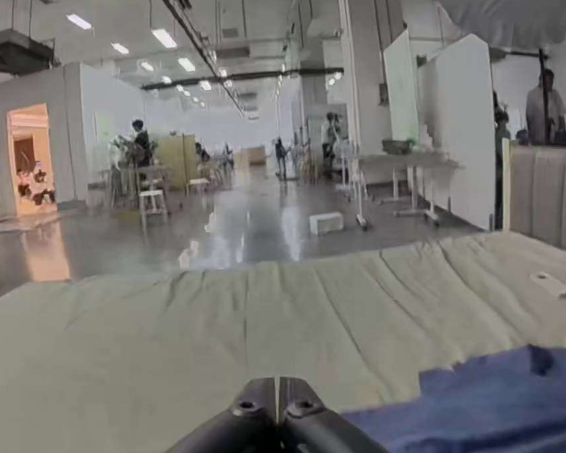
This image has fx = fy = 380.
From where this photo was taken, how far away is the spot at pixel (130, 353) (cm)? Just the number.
73.6
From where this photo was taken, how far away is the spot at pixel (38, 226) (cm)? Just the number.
528.6
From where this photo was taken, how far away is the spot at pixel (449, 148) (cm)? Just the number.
368.3
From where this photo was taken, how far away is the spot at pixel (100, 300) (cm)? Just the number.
105.1
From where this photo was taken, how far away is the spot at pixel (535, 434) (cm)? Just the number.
38.4
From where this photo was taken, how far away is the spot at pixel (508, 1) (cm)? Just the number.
116.4
